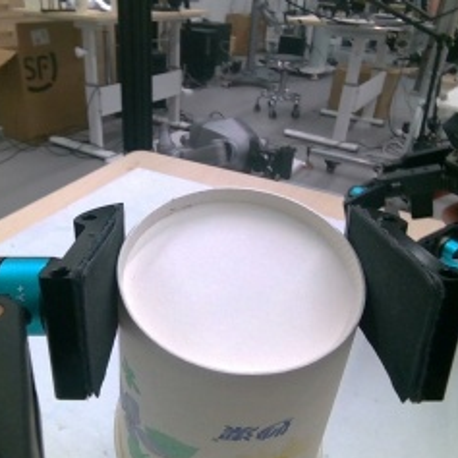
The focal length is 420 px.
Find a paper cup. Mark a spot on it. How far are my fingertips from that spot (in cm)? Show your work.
Where the fingertips would meet: at (235, 254), depth: about 11.2 cm
Paper cup: at (240, 283), depth: about 8.1 cm
Forward = object depth - fingertip depth = 8.1 - 11.2 = -3.1 cm
Right of the fingertips: about -0.2 cm
Down from the fingertips: about 0.4 cm
Distance = sqrt(forward^2 + right^2 + down^2) = sqrt((-3.1)^2 + (-0.2)^2 + 0.4^2) = 3.1 cm
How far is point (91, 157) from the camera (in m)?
2.43
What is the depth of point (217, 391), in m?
0.07
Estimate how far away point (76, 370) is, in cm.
7.5
